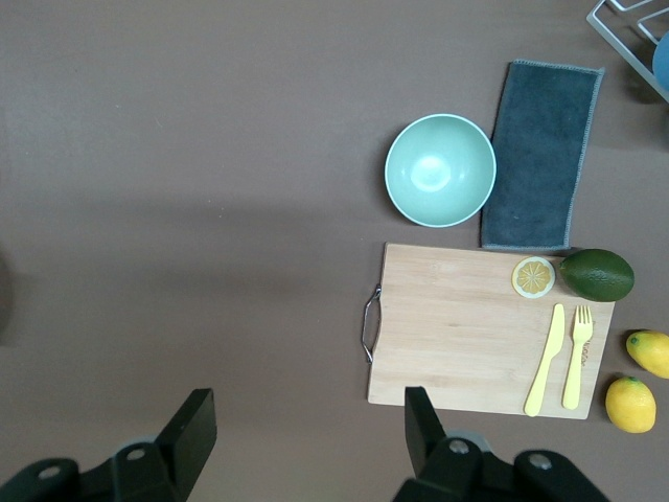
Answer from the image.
**Question:** How far does the camera sit from the wooden cutting board located at (470, 335)?
**Answer:** 56.7 cm

**Question:** Do you think pixel (425, 431) or pixel (362, 64) is closer to the camera?
**Answer:** pixel (425, 431)

**Question:** Range to pixel (393, 375)?
**Answer:** 57.7 cm

**Question:** How far off is the pale green bowl located at (441, 169) from whoever took this picture?
**Answer:** 52.1 cm

**Question:** Could you tell me how far apart the pale green bowl located at (441, 169) and pixel (131, 397) really are?
**Answer:** 54.8 cm

**Question:** Range to the dark cloth located at (543, 157)?
**Answer:** 52.6 cm

**Question:** Please report the distance between the lens and pixel (491, 85).
**Answer:** 51.0 cm

**Question:** please estimate depth for pixel (368, 236)
**Answer:** 54.8 cm

